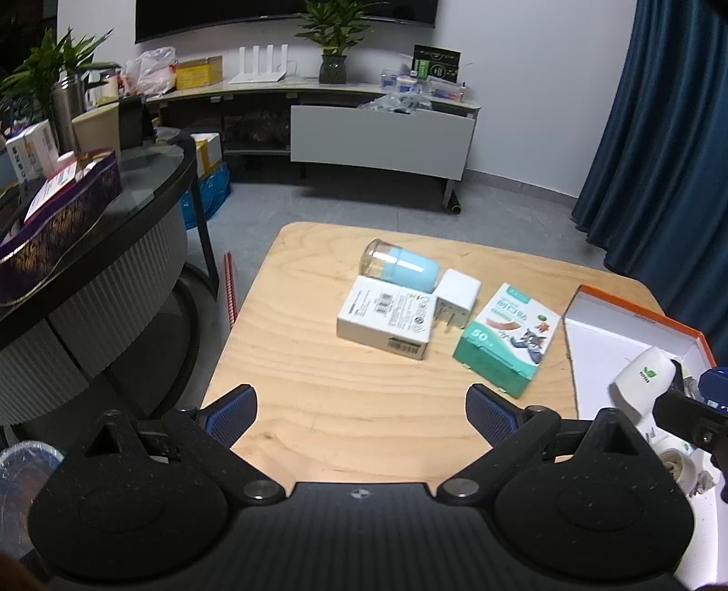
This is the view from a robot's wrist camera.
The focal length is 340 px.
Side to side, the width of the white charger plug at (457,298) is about 4 cm.
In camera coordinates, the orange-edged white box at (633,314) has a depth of 30 cm.
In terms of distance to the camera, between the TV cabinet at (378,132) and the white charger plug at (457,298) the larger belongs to the TV cabinet.
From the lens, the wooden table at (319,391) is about 25 cm away.
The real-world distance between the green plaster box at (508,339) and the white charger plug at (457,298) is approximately 6 cm.
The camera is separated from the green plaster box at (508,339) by 26 cm.
